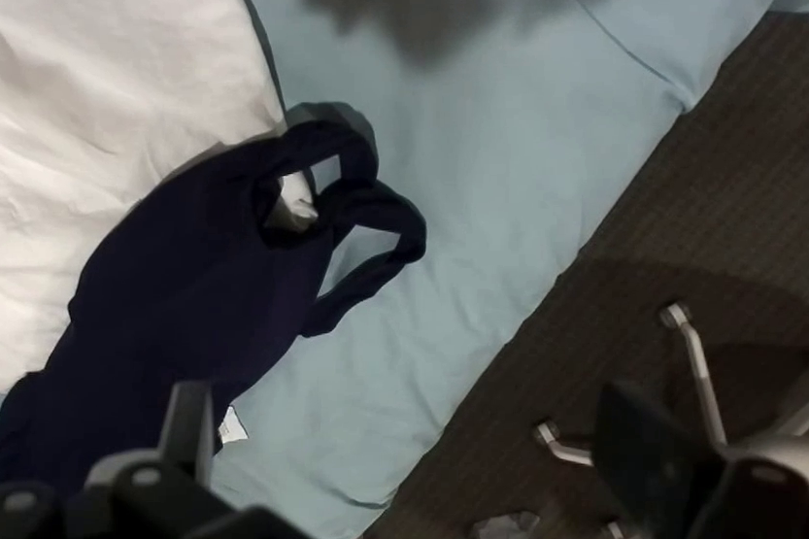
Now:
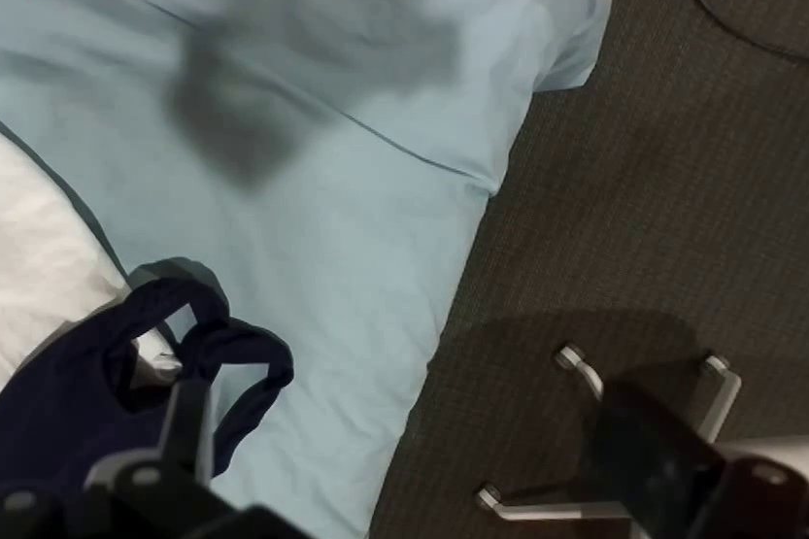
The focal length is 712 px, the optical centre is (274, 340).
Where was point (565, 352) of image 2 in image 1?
[672, 309]
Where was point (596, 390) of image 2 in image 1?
[693, 355]
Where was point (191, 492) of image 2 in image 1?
on the gripper
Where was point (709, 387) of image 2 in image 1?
out of view
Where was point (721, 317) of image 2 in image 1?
out of view
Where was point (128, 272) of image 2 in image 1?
[288, 107]
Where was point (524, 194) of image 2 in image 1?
[684, 132]
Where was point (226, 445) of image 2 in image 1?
[335, 309]
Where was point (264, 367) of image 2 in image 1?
[395, 238]
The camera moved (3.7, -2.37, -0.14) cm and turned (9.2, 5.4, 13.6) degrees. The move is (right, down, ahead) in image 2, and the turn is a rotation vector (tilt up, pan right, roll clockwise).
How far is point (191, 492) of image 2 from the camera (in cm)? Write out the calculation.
Match in image 1: it moves with the camera, so can't triangulate
Estimated depth ≈ 11.2 cm
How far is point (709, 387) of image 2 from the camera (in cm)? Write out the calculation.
Match in image 1: out of view, so can't triangulate
Estimated depth ≈ 164.4 cm
